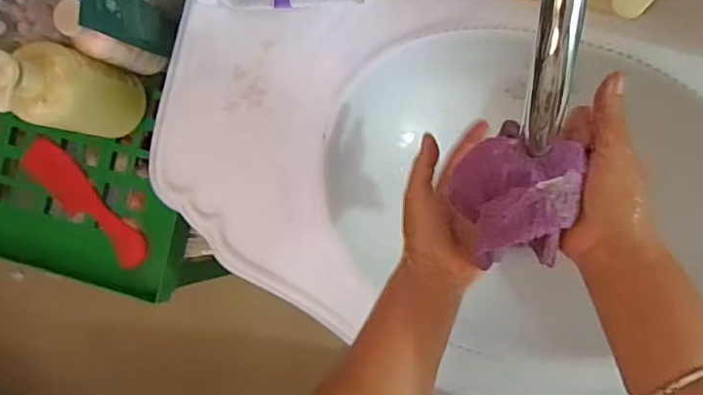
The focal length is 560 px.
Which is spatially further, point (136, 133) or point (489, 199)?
point (136, 133)

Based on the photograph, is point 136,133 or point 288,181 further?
point 136,133

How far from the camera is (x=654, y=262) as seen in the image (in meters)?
0.337

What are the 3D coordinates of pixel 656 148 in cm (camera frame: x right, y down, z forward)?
(29.1, -4.7, 51.3)

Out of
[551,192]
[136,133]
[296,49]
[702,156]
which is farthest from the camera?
[136,133]

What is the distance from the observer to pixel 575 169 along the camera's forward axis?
34.9 cm

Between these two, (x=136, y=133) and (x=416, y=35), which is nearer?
(x=416, y=35)

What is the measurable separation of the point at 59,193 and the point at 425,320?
571mm

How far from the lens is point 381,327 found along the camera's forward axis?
41.1 cm

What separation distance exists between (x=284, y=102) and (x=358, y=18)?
114mm

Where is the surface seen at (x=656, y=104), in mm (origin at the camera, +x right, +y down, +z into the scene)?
(288, -88, 508)

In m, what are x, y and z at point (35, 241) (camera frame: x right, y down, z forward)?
(-0.409, 0.057, 0.774)

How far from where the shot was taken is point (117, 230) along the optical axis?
0.746 meters

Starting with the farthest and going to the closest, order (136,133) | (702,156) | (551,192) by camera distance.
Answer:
(136,133) → (702,156) → (551,192)

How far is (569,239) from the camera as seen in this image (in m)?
0.366

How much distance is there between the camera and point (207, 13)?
58.5 cm

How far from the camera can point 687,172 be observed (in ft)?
1.655

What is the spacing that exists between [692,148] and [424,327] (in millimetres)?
314

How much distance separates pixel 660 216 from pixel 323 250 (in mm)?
332

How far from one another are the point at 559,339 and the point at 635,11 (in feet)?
1.053

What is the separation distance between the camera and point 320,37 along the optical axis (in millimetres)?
580

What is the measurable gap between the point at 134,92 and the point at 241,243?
0.258 m

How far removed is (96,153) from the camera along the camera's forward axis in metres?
0.757
